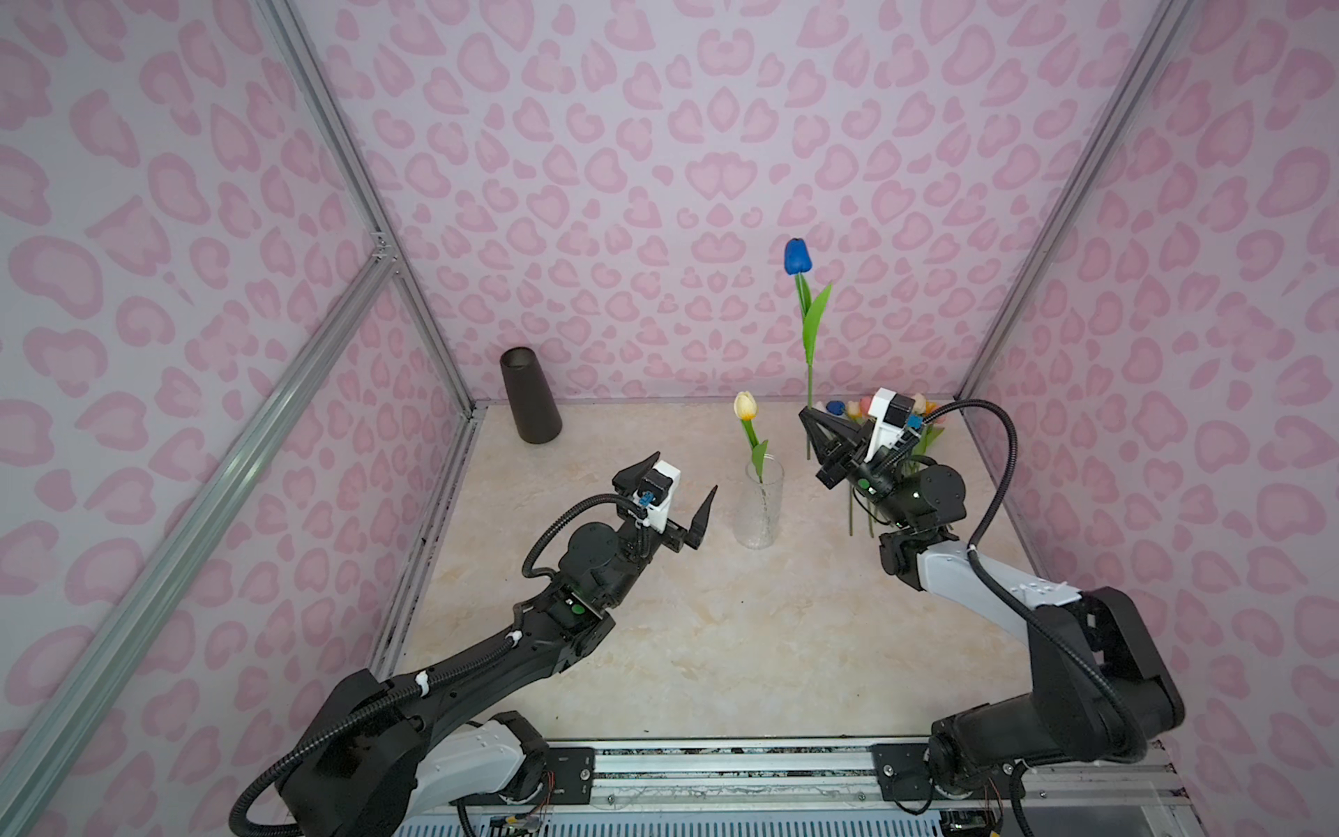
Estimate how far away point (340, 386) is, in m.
0.845
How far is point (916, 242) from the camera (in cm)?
97.2
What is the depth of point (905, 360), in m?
1.193
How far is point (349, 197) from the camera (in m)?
0.851
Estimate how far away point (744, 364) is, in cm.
118.7
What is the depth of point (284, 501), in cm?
72.6
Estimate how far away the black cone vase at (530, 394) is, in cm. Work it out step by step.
Edge pixels: (515, 345), (544, 444)
Real size ≈ 22.5 cm
Apparent size = √((544 - 515)² + (444 - 345)²) = 103 px
Focal length ≈ 520 px
Distance from the camera = focal length × real size / apparent size = 520 × 22.5 / 103 = 113.6 cm
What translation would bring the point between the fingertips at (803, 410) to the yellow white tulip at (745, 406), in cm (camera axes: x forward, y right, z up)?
6.7, -7.4, 1.1
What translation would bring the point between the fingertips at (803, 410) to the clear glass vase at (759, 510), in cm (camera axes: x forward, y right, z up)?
16.6, -4.0, -16.0
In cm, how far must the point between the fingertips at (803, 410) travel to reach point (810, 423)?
2.1
